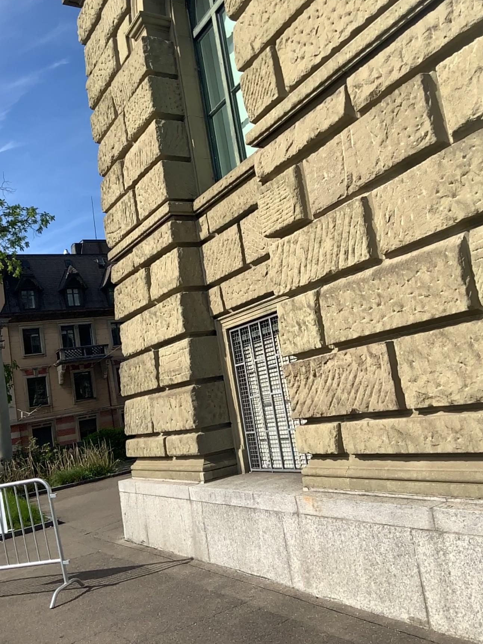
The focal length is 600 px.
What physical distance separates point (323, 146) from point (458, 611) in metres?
3.11

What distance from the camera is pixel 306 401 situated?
458cm

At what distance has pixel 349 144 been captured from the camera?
4091 millimetres

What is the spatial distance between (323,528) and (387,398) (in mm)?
1084

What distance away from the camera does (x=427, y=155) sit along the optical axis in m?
3.55

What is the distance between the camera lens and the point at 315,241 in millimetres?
4470

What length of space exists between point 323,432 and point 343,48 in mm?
2737

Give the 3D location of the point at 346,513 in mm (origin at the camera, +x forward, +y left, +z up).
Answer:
(4084, -709, -1298)

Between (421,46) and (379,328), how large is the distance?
1.75 m

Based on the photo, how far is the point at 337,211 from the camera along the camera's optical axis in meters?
4.23

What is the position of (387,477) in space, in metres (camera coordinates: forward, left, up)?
(3.96, -0.96, -1.02)

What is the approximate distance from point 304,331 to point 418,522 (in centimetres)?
161

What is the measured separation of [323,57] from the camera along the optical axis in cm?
424

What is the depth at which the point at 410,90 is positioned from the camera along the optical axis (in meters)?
3.61

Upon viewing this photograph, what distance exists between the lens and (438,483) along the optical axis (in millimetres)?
3597

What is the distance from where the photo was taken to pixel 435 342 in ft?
11.7

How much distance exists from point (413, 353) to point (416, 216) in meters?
0.84

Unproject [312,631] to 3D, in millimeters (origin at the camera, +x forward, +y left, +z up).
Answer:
(3865, -453, -1971)
